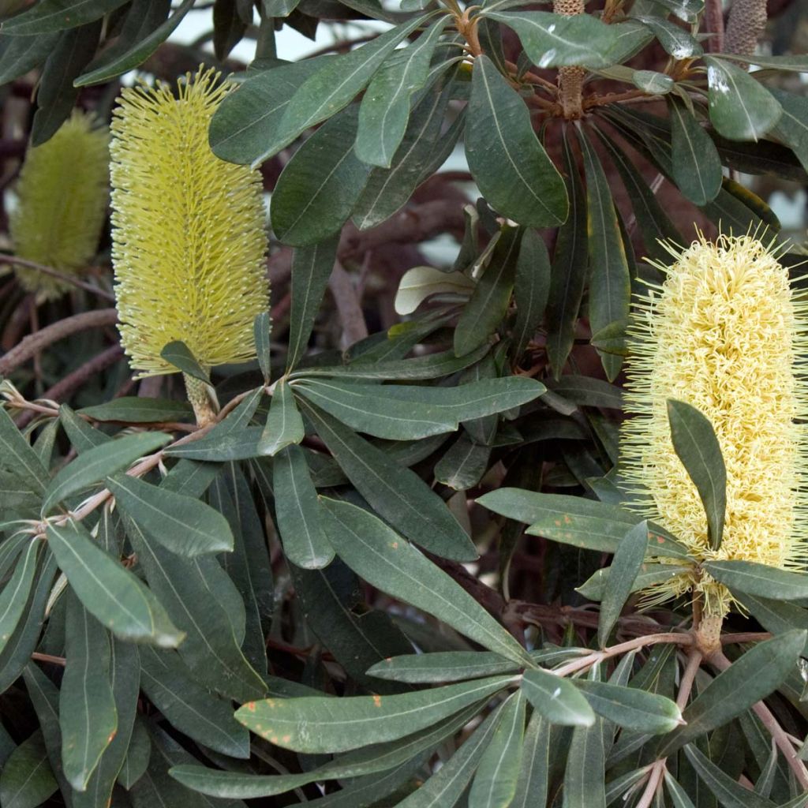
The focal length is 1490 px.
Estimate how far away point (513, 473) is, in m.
0.831
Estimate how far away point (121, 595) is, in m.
0.550
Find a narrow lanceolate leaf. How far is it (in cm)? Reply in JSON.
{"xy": [360, 715], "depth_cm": 59.6}
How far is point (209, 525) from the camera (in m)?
0.593
